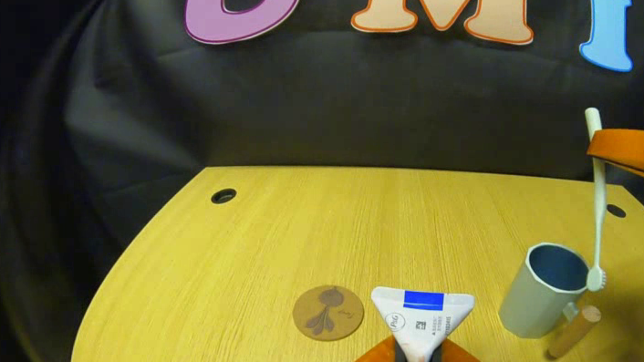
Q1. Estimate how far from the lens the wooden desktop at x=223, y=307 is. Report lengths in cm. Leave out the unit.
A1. 32.0

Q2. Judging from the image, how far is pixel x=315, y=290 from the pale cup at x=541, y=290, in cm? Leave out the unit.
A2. 24.9

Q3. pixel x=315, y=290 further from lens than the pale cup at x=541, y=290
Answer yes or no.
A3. Yes

